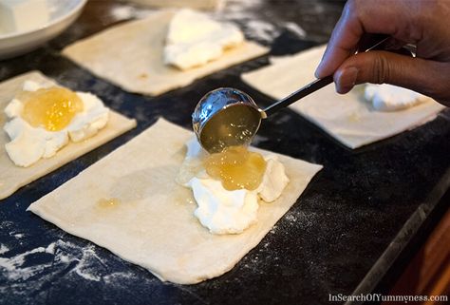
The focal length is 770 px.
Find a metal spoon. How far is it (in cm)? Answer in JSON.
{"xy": [245, 113], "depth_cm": 46.9}
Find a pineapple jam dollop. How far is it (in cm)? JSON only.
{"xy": [50, 107], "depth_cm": 50.0}
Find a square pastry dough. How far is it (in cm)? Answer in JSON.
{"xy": [159, 208], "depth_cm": 45.2}
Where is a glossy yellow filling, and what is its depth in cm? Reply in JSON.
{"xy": [236, 168], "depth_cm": 45.5}
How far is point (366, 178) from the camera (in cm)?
48.8
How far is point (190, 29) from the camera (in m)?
0.626
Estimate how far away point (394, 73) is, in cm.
43.9
